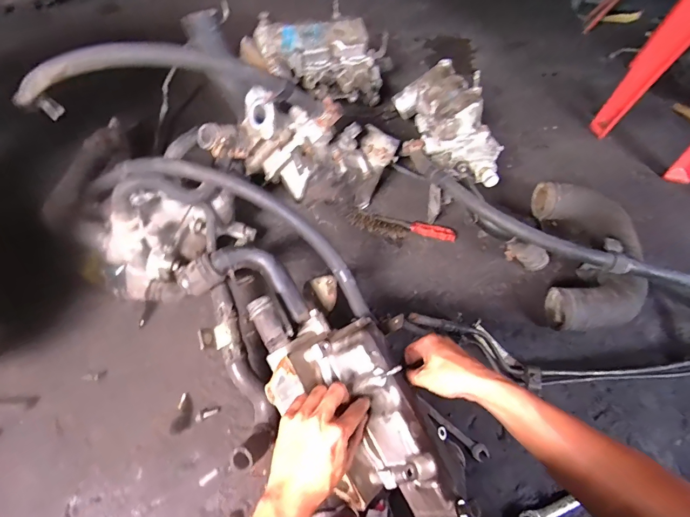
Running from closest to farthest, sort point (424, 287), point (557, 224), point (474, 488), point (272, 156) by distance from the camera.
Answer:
point (474, 488), point (272, 156), point (424, 287), point (557, 224)

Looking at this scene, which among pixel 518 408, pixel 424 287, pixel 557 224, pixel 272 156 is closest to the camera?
pixel 518 408

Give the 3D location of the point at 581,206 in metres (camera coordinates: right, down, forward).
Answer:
(0.467, -0.103, 0.760)

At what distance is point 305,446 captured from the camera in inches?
15.96

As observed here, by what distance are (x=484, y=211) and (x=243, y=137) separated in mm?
435

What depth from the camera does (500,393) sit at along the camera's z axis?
42.5cm

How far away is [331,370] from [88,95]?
869 millimetres

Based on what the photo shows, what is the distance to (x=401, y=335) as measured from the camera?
69.3 centimetres

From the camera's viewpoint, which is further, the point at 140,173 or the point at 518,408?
the point at 140,173

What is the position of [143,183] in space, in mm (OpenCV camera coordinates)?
(-308, -114, 589)

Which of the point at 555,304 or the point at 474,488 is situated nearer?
the point at 474,488

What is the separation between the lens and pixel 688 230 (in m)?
0.998

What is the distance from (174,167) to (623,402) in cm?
84.2

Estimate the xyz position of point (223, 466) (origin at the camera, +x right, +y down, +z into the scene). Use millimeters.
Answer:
(-179, 307, 567)

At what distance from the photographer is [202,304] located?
0.706 m

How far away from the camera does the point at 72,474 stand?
0.561 metres

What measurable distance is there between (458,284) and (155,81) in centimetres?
83.3

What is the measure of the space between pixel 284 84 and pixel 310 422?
1.409ft

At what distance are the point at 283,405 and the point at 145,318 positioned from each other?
1.031 feet

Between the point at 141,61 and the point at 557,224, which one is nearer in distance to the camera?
the point at 141,61

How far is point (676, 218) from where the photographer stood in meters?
1.007

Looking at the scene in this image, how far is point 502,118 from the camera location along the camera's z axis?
103.7 cm

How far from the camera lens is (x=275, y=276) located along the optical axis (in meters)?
0.601
